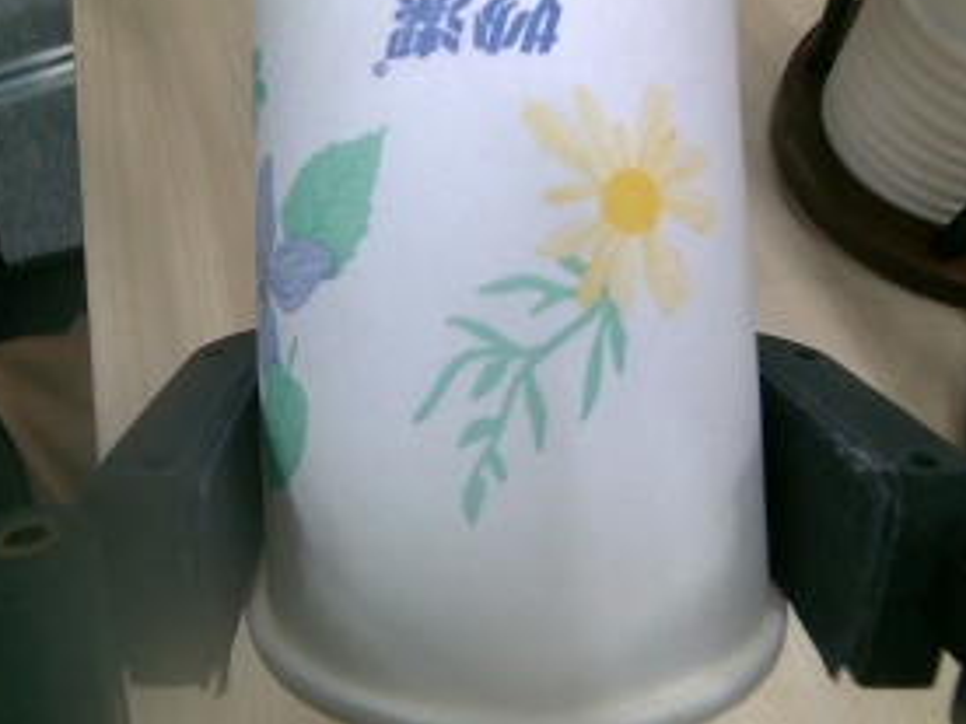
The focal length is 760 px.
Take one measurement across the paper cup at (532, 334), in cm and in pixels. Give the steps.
Physical size ≈ 4.4 cm
Opposite edges: (260, 334), (750, 334)
Size in pixels = 750 - 260 = 490 px
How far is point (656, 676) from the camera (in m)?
0.062
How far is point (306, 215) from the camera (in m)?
0.063
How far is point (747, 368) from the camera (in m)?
0.068
